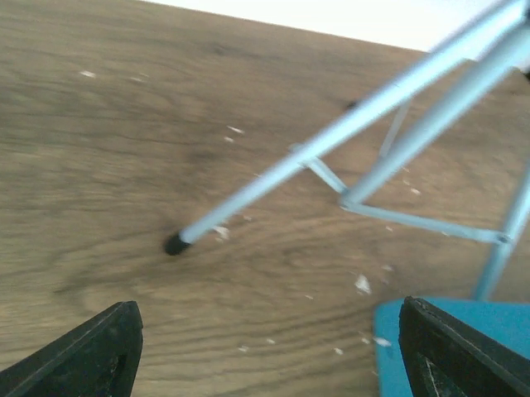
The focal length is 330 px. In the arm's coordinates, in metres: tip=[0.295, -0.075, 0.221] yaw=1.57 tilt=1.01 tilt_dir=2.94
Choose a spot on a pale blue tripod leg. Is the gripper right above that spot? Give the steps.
Pale blue tripod leg: pixel (492, 69)
Going straight down, the gripper lands at: (193, 369)
Gap right in the image ≈ 0.145 m
Gap up in the image ≈ 0.156 m
Image right, in the arm's axes = (cos(yaw), sin(yaw)) = (cos(1.57), sin(1.57)) = (0.001, 1.000)
Image up, in the arm's axes = (-sin(yaw), cos(yaw)) = (-1.000, 0.001)
Move = gap right * image right + gap up * image up = 0.145 * (0.001, 1.000) + 0.156 * (-1.000, 0.001) = (-0.156, 0.145) m
Goal = tip + move = (0.295, -0.075) + (-0.156, 0.145) = (0.139, 0.070) m
Length of the move = sqrt((-0.156)^2 + 0.145^2) = 0.213 m
Lined up (within 0.02 m)? 0.213 >= 0.02, so no
